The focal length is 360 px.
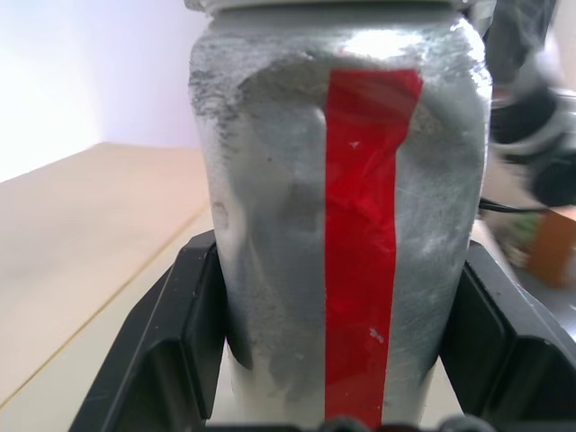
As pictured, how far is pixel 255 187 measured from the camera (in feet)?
0.187

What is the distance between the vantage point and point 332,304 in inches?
2.38

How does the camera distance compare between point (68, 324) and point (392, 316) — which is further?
point (68, 324)

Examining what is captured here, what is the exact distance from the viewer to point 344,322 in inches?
2.44

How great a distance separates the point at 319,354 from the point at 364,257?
0.021 m

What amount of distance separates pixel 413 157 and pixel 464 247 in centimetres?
2.1

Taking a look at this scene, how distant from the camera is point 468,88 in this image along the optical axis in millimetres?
55

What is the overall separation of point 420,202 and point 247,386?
5.3cm

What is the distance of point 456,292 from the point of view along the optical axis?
70 mm

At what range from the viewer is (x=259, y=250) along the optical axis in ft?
0.194

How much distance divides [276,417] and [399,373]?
0.028m

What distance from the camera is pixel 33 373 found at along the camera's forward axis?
0.747ft

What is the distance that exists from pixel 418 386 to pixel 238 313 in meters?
0.042

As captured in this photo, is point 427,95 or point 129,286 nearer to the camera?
point 427,95

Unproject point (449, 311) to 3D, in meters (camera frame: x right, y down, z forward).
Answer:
(0.032, 0.019, 0.070)

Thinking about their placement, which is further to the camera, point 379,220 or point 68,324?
point 68,324

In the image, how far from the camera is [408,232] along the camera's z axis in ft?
0.187

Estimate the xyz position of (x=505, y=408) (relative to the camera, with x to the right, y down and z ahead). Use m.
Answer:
(0.039, 0.034, 0.062)

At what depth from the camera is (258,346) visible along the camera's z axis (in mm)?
68

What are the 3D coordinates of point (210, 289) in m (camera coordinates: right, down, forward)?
(-0.015, 0.014, 0.070)

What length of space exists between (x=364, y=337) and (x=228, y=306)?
2.8 cm
